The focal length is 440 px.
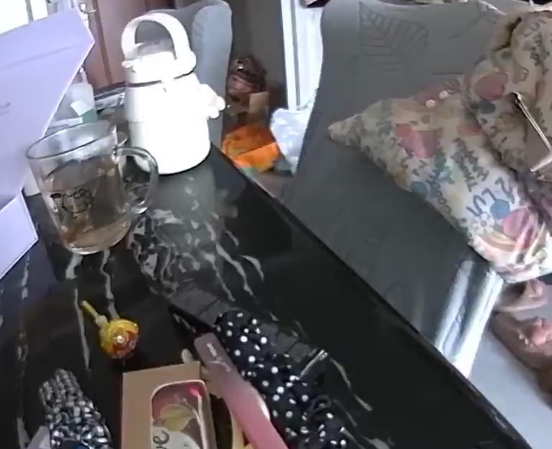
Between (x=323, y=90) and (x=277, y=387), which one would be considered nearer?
(x=277, y=387)

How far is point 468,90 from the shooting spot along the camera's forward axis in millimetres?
381

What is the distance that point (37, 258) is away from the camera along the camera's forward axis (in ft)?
1.337

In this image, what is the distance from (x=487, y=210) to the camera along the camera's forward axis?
0.354 m

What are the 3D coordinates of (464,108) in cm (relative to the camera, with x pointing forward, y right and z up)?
(38.7, 17.7, 11.7)

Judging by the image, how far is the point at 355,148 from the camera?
477 mm

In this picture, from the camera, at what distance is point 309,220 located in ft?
2.155

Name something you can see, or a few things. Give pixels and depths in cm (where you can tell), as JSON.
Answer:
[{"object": "grey chair", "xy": [396, 226], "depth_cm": 51.1}, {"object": "dotted scrunchie", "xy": [288, 384], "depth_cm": 22.1}, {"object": "white kettle", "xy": [166, 97], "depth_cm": 48.6}, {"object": "lollipop", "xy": [118, 339], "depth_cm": 27.0}, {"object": "checkered scrunchie", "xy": [77, 406], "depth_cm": 20.5}, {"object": "glass mug", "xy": [91, 190]}]

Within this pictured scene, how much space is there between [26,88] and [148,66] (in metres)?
0.176

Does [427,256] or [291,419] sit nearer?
[291,419]

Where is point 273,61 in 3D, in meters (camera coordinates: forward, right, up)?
(2.379, -0.016, 0.925)

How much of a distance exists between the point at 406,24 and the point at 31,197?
1.825 ft

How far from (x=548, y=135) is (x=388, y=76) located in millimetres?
294

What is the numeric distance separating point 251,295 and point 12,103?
16.47 inches

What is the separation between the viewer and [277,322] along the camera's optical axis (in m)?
0.305

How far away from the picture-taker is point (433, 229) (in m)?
0.463

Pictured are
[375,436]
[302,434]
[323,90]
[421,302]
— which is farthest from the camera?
[323,90]

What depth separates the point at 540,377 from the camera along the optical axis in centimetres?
105.2
